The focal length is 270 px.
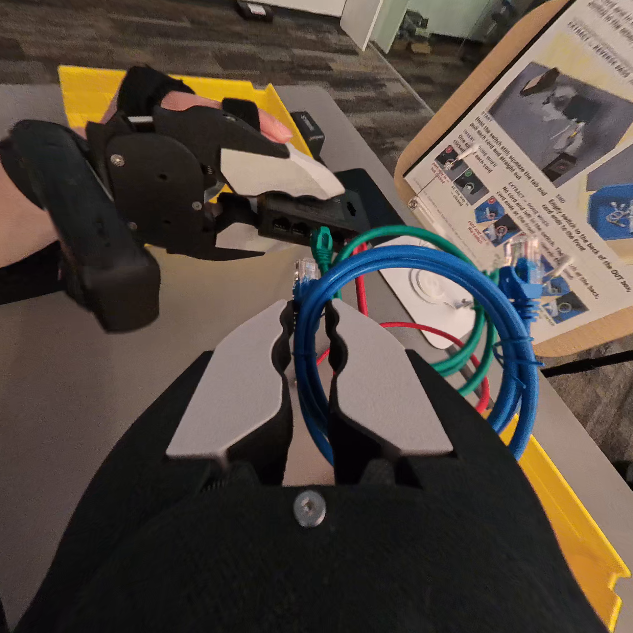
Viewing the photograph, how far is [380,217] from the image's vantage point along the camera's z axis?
1.863 feet

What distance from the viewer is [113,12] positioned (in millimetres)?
1675

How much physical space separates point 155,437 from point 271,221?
15.2 cm

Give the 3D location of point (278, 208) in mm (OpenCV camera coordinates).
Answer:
(-25, -72, 180)

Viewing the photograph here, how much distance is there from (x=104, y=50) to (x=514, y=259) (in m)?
2.39

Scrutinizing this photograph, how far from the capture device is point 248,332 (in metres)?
0.10

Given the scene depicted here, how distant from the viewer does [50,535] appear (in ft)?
0.80

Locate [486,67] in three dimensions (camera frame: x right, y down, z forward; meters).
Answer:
(0.197, -0.291, 0.322)

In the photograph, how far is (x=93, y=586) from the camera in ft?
0.13

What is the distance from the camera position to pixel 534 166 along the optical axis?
1.024 ft

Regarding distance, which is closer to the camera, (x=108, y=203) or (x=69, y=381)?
(x=108, y=203)

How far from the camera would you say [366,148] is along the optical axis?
0.66 m

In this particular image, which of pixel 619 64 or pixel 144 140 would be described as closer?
pixel 144 140

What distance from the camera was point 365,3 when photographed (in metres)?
2.46

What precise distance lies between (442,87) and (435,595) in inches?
159.23

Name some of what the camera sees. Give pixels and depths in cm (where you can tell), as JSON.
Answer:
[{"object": "white plate", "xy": [435, 292], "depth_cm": 51.8}, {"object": "coiled blue cord", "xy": [411, 261]}, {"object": "grey table", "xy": [77, 380], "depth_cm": 29.5}, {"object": "instruction board", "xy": [537, 176], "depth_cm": 31.3}, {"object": "looping red cord", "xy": [361, 289]}]

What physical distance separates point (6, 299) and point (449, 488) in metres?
0.45

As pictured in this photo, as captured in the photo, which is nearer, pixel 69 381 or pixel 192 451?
pixel 192 451
